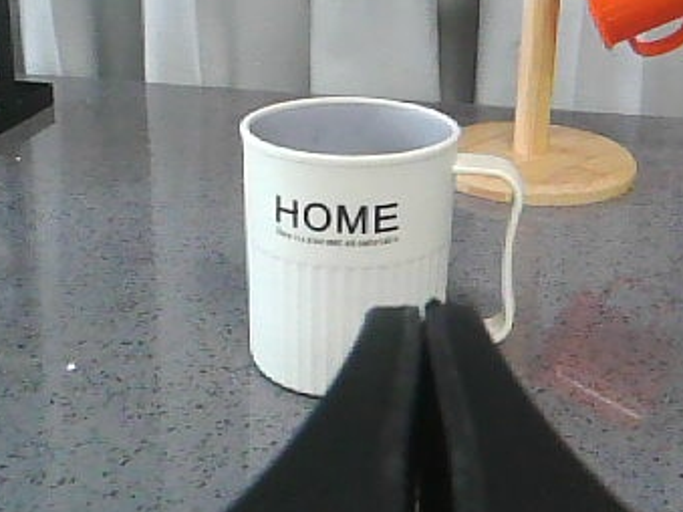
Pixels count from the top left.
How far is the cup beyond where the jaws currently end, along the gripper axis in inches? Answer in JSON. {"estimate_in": 8.5}
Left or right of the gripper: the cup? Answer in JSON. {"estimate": "left"}
